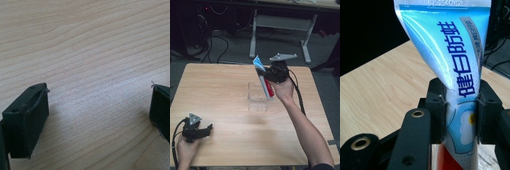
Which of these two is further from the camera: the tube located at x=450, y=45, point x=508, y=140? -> The tube located at x=450, y=45.
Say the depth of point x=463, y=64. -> 0.083 metres.
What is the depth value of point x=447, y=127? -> 0.085 metres.
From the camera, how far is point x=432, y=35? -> 0.086 metres.
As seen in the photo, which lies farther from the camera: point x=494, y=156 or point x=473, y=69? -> Point x=494, y=156.
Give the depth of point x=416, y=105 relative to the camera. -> 0.387 metres.
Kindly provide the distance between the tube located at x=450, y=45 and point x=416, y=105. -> 0.313 metres.
